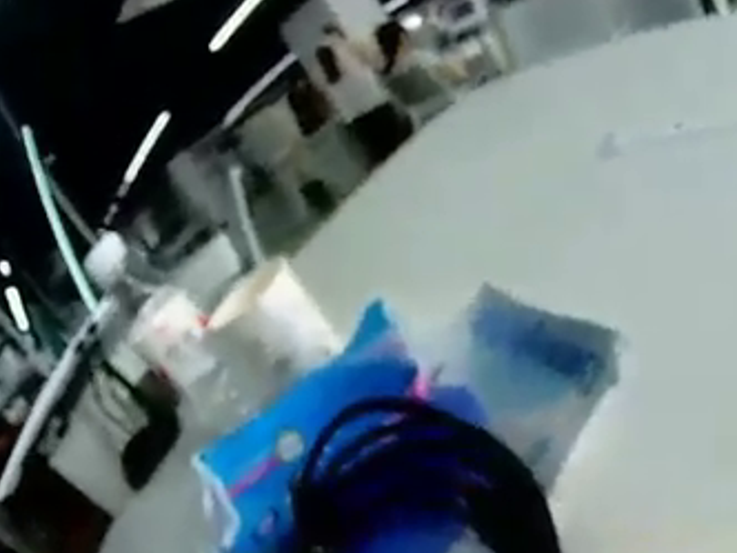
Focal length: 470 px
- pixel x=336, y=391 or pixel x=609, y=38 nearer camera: Pixel x=336, y=391.
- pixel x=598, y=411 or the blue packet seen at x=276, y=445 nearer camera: Pixel x=598, y=411.
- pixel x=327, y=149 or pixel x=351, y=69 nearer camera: Pixel x=351, y=69.
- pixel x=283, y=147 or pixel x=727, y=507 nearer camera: Pixel x=727, y=507.
